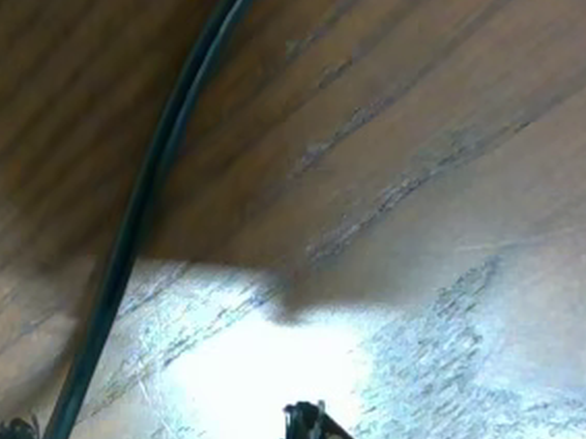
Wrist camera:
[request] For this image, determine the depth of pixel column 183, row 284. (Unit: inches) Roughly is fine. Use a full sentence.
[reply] Along the camera's viewing axis, pixel column 183, row 284 is 5 inches out.
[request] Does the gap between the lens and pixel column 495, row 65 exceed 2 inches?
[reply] yes
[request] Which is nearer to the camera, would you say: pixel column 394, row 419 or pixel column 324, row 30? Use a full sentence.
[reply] Looking at pixel column 394, row 419 and pixel column 324, row 30, what sits nearer the lens is pixel column 324, row 30.
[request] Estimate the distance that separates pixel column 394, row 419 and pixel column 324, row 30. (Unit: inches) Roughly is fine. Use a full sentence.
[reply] The 3D distance between pixel column 394, row 419 and pixel column 324, row 30 comes to 3 inches.
